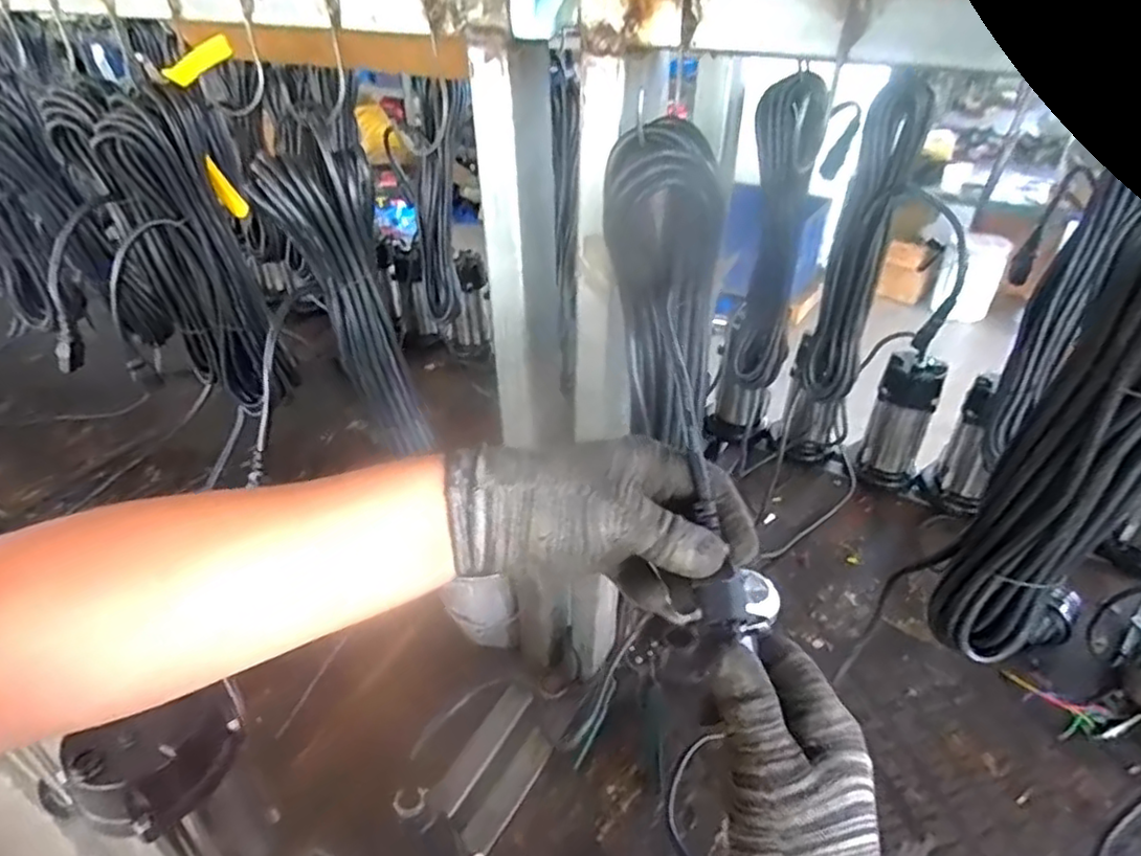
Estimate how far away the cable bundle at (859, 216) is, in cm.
74.0
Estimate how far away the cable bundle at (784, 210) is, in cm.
78.3
